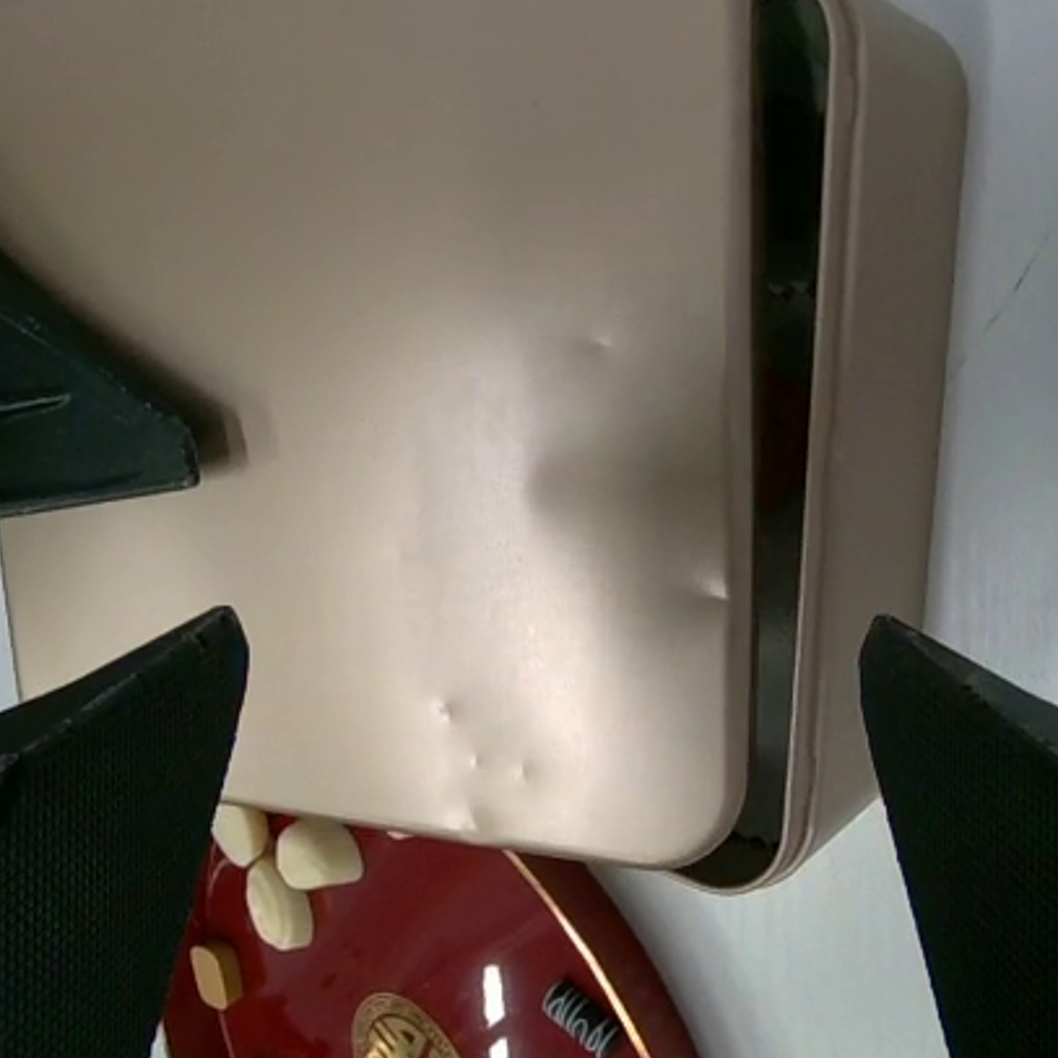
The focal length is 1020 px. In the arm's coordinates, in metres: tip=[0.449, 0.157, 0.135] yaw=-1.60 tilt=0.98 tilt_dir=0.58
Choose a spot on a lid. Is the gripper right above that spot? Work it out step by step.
Lid: at (383, 367)
Spot straight below the gripper: (710, 599)
Gap right in the image ≈ -0.059 m
Gap up in the image ≈ 0.040 m
Image right, in the arm's axes = (cos(yaw), sin(yaw)) = (cos(-1.60), sin(-1.60)) = (-0.029, -1.000)
Image up, in the arm's axes = (-sin(yaw), cos(yaw)) = (1.000, -0.029)
Move = gap right × image right + gap up × image up = -0.059 × (-0.029, -1.000) + 0.040 × (1.000, -0.029) = (0.042, 0.058) m
New position = tip + move = (0.449, 0.157) + (0.042, 0.058) = (0.491, 0.215) m
Distance to move = √(0.042² + 0.058²) = 0.072 m
Lined up (within 0.02 m)? 0.072 ≥ 0.02, so no
